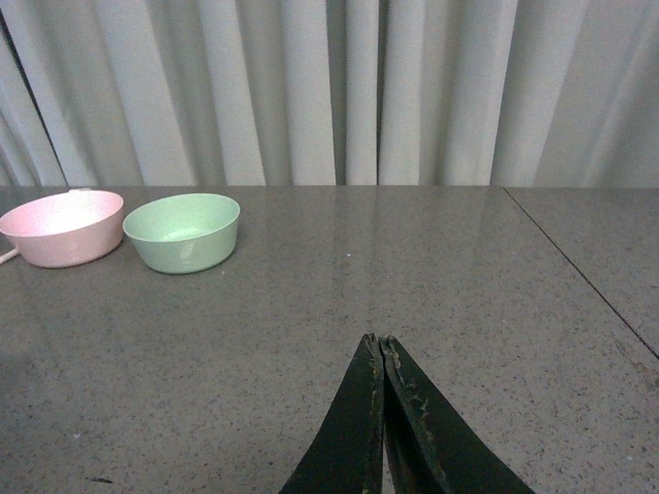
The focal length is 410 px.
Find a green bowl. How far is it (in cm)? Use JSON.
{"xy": [177, 221], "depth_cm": 48.5}
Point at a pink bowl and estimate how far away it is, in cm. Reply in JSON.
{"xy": [88, 236], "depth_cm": 41.6}
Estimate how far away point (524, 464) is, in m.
0.236
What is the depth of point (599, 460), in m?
0.238
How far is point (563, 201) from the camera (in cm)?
57.4
